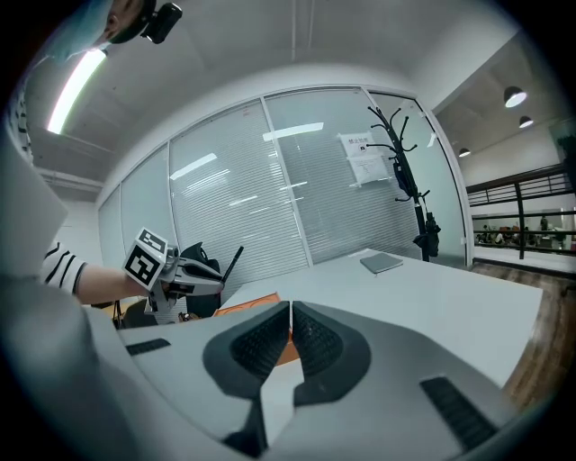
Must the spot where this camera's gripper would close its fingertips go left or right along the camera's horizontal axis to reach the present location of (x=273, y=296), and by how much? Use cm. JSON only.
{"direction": "left", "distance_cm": 5.5}

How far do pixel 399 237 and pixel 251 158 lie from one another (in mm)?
1424

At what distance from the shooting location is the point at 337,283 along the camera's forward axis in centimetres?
59.7

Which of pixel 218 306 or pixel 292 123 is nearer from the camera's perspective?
pixel 218 306

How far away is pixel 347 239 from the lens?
1.01 metres

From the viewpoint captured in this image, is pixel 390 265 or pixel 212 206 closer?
pixel 390 265

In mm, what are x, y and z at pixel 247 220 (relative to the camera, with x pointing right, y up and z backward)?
(-323, 91, -1028)

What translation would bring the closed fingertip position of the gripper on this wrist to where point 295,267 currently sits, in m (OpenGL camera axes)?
(0.054, -0.221, -0.906)

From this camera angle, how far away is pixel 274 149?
1.03 metres

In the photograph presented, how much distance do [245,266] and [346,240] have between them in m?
0.81

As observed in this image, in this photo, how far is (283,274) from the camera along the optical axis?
1.01 metres

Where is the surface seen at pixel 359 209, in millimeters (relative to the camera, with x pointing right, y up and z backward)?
(556, 179, -1004)

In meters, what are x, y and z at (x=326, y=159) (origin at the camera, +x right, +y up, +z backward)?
(0.299, 0.588, -1.014)

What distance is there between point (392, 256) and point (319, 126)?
1176 millimetres

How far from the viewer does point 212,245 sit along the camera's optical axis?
3.400 feet

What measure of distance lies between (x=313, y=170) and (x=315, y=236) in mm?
521

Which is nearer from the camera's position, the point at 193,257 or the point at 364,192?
the point at 193,257

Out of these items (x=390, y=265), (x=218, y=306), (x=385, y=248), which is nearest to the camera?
(x=390, y=265)

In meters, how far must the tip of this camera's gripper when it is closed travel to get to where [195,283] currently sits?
0.21

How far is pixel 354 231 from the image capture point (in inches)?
39.60

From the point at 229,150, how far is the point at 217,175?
0.807ft

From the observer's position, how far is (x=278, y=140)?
1.03 m

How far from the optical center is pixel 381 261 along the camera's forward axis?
24.41 inches

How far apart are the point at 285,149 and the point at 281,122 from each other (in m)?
0.31

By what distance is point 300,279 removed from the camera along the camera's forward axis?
795 millimetres

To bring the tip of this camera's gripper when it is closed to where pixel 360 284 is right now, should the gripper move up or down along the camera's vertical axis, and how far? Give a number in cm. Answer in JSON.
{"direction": "down", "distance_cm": 16.7}

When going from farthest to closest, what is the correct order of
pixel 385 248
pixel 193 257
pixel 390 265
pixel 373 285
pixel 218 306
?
pixel 385 248, pixel 193 257, pixel 218 306, pixel 390 265, pixel 373 285
